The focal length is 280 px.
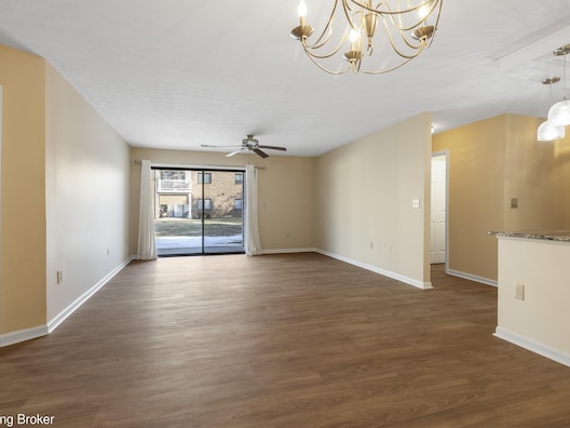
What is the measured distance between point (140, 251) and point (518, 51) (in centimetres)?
679

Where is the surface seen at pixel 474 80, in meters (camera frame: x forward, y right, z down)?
(2.99, 2.00, -1.42)

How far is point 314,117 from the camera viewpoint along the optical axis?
4207mm

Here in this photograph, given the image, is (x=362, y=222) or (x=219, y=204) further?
(x=219, y=204)

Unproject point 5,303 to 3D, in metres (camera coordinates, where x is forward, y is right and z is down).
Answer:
(2.29, -2.32, 0.74)

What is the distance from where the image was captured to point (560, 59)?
8.36ft

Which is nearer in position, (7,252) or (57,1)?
(57,1)

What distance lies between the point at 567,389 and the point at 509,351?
48cm

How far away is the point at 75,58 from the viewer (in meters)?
2.42

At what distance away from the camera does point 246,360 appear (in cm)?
214

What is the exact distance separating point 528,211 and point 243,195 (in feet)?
18.5

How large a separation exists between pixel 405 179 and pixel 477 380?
3.05 meters

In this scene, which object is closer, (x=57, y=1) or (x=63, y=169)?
(x=57, y=1)

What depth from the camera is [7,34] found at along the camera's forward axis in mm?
2070

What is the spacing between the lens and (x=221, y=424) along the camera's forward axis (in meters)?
1.52

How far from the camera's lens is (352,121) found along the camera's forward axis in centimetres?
447

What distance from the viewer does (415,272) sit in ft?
13.9

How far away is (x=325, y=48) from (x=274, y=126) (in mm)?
2407

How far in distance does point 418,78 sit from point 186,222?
246 inches

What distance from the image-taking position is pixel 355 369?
6.72 feet

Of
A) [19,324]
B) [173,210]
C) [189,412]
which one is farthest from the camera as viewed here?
[173,210]

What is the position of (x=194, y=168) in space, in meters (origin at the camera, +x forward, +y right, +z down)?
(6.73, -2.19, -1.12)

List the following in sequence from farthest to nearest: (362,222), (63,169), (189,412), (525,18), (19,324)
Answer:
(362,222), (63,169), (19,324), (525,18), (189,412)
